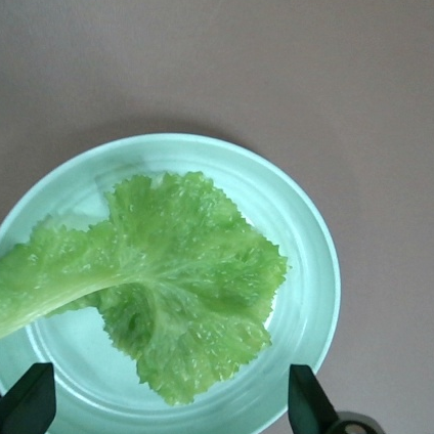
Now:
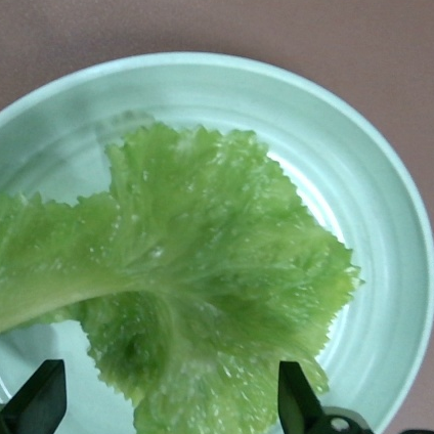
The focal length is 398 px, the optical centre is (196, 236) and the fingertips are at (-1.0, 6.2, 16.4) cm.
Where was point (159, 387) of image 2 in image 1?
[150, 345]
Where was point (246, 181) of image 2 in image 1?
[200, 205]
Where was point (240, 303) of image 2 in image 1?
[203, 287]
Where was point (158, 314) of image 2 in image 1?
[147, 298]
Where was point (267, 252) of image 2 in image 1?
[216, 251]
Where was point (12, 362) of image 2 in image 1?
[53, 337]
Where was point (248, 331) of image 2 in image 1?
[211, 306]
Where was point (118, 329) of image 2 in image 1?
[122, 310]
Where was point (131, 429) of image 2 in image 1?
[136, 378]
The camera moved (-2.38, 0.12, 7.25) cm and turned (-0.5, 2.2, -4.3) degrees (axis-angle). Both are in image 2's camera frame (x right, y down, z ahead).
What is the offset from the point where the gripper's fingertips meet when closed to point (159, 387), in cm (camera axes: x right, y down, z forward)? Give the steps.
Same point in image 1: (150, 345)
Lens distortion: small
Corrected for the turn = (150, 345) rotated by (0.5, -2.2, 4.3) degrees = (127, 338)
Shift in y = 338 - 387 = -49 px
Pixels from centre = 338 - 236 = 102 px
Depth = (focal length * move down - pixels from centre * move ahead) / shift = (398 * 0.12 - 102 * 7.25) / (-49) = (47.76 - 739.5) / (-49) = -691.74 / (-49) = 14.1 cm
Right of the camera = (x - centre x) * depth / focal length = (159 - 196) * 14.1 / 398 = -1.3 cm
Down from the camera = (y - centre y) * depth / focal length = (387 - 236) * 14.1 / 398 = 5.3 cm
From the fingertips = (right, down, depth) - fingertips = (-1.3, 5.3, 14.1) - (-1.0, 6.2, 16.4) = (-0.3, -0.9, -2.3) cm
If I closed now, would that point be between the fingertips? maybe
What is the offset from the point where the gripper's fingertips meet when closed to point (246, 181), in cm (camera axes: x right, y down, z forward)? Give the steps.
Same point in image 1: (200, 205)
Lens distortion: small
Corrected for the turn = (200, 205) rotated by (0.5, -2.2, 4.3) degrees = (187, 201)
Shift in x = 187 - 246 = -59 px
Pixels from centre = 187 - 196 = -9 px
Depth = (focal length * move right - pixels from centre * move ahead) / shift = (398 * (-2.38) - (-9) * 7.25) / (-59) = (-947.24 - (-65.25)) / (-59) = -881.99 / (-59) = 14.9 cm
Right of the camera = (x - centre x) * depth / focal length = (246 - 196) * 14.9 / 398 = 1.9 cm
Down from the camera = (y - centre y) * depth / focal length = (181 - 236) * 14.9 / 398 = -2.1 cm
From the fingertips = (right, down, depth) - fingertips = (1.9, -2.1, 14.9) - (-1.0, 6.2, 16.4) = (2.9, -8.3, -1.5) cm
If I closed now, would that point be between the fingertips? no
